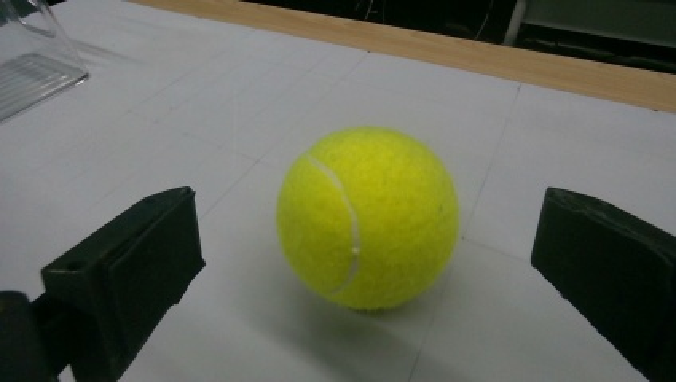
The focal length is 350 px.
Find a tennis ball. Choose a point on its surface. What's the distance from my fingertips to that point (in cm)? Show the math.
Where the fingertips would meet: pixel (364, 211), depth ≈ 11.2 cm
Tennis ball: pixel (367, 202), depth ≈ 10.0 cm
Forward = object depth - fingertip depth = 10.0 - 11.2 = -1.2 cm
Right of the fingertips ≈ 0.0 cm
Down from the fingertips ≈ -0.3 cm
Total distance = √(forward² + right² + down²) = √((-1.2)² + 0.0² + (-0.3)²) = 1.2 cm
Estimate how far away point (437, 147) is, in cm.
20.4
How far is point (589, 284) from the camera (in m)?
0.077
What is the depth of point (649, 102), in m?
0.244
